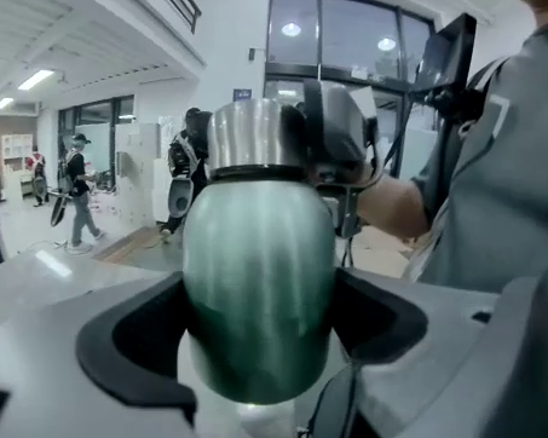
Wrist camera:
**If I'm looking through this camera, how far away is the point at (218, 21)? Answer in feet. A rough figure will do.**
6

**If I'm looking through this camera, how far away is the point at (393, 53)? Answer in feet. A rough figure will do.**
7

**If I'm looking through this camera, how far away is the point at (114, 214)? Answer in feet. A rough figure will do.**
10

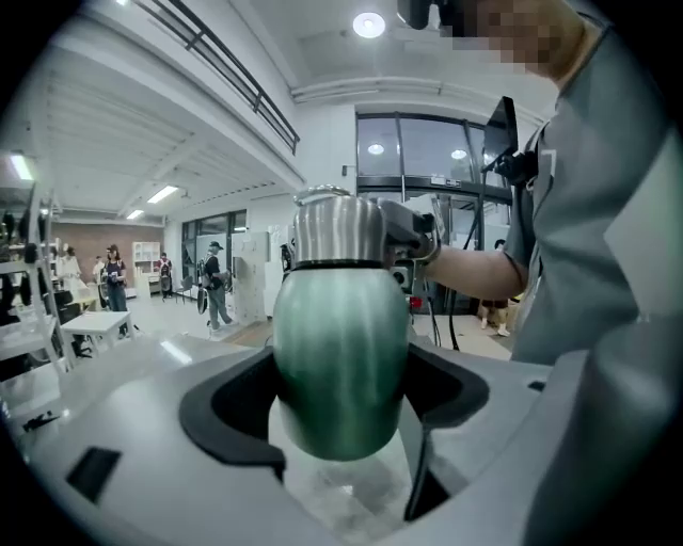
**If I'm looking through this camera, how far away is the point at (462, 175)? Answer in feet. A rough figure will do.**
9

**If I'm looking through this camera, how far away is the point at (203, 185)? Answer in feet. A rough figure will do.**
8

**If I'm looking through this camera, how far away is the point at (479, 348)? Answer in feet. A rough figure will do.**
5

